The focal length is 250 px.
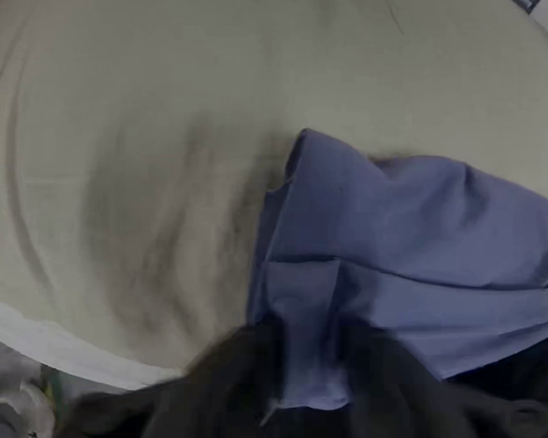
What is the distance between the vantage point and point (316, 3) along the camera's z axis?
161 mm

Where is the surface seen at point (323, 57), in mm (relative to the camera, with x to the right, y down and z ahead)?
(31, -114, 152)

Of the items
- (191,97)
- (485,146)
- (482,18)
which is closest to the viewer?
(191,97)

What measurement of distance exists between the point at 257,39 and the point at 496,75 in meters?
0.292

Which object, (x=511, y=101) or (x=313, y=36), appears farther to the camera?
(x=511, y=101)

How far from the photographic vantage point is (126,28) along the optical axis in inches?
5.42

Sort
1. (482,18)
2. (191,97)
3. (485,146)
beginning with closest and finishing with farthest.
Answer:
(191,97) < (485,146) < (482,18)

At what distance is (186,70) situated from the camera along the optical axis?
0.137m

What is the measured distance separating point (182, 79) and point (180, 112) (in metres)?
0.022

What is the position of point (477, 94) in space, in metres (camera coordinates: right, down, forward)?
(0.200, -0.128, 0.177)

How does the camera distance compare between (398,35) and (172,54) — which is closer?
(172,54)

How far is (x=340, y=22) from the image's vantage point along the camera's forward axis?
0.528 feet

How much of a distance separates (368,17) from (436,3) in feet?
0.544

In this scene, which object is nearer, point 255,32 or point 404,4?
point 255,32

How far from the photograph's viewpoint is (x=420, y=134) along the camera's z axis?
15.5 cm

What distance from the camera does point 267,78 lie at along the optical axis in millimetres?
143

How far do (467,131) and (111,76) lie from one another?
0.278m

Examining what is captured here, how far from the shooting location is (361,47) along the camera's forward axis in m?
0.160

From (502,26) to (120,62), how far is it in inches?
23.63

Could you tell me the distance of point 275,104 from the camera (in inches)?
5.62

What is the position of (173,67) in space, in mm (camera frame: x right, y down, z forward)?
(-68, -95, 137)

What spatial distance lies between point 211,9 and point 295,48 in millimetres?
77

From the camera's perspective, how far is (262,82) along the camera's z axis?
0.142 meters
